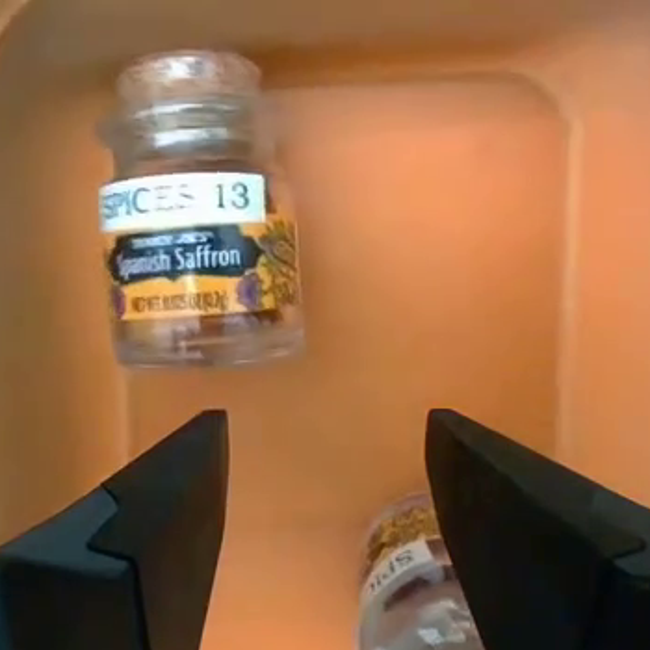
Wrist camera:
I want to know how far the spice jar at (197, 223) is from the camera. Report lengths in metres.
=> Depth: 0.113 m.
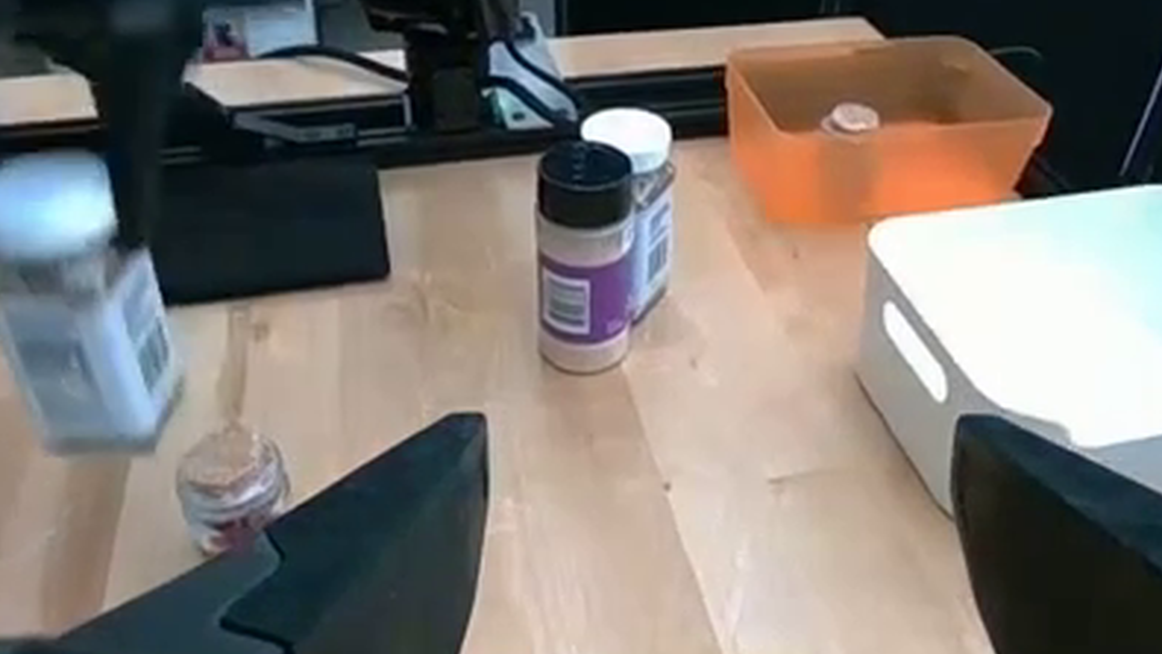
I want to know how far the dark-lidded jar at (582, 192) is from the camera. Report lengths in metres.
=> Depth: 0.425 m.
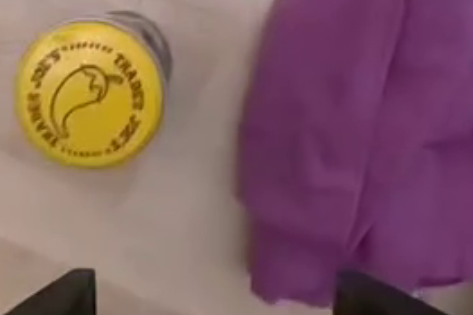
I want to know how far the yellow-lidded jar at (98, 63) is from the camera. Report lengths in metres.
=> Depth: 0.184 m.
